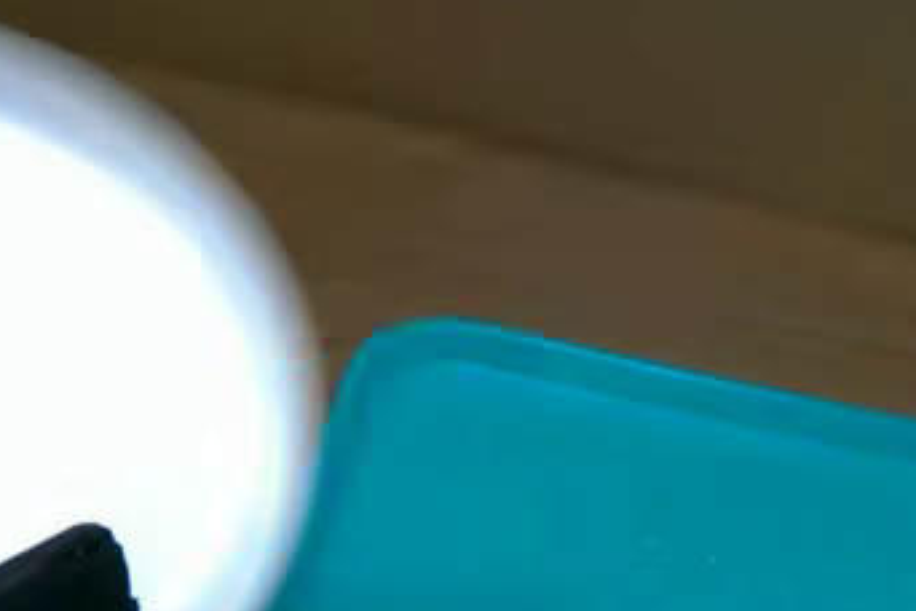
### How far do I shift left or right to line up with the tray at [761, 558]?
right: 8.2 cm

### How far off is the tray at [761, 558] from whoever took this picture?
33.1 cm

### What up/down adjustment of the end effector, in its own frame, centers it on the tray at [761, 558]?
down: 17.4 cm

